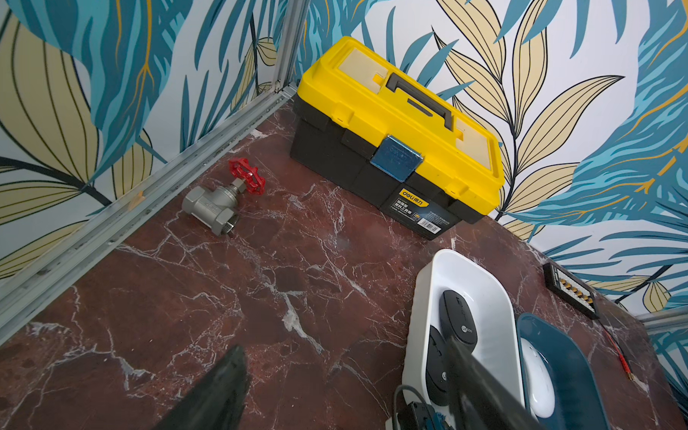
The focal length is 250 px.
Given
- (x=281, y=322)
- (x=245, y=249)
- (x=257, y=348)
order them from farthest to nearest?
(x=245, y=249) > (x=281, y=322) > (x=257, y=348)

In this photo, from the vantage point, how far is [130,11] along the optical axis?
25.3cm

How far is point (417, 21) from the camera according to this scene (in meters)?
0.486

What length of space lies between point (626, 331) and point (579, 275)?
0.500 feet

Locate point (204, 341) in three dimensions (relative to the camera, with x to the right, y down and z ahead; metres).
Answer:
(-0.160, 0.135, 0.295)

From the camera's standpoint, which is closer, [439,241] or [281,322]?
[281,322]

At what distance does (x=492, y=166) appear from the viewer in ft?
1.356

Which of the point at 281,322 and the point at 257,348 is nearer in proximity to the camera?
the point at 257,348

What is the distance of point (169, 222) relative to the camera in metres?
0.342

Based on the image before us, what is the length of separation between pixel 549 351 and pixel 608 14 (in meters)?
0.546

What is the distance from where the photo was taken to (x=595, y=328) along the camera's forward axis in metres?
0.618

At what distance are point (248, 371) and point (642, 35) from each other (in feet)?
2.427

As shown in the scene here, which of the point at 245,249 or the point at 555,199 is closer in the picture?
the point at 245,249

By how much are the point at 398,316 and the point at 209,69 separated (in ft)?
1.580

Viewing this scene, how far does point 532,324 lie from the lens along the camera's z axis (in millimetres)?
457

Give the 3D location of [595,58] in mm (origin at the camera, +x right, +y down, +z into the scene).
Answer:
(438, -255, 435)

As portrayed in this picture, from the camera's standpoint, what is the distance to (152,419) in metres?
0.249

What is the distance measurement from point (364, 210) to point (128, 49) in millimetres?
387

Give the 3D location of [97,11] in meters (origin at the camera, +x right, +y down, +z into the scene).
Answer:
(-0.223, -0.173, 0.227)

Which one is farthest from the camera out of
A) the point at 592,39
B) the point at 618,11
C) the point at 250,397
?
the point at 592,39

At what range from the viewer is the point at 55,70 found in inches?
8.76

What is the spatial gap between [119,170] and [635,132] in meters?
0.881

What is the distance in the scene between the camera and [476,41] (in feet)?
1.565
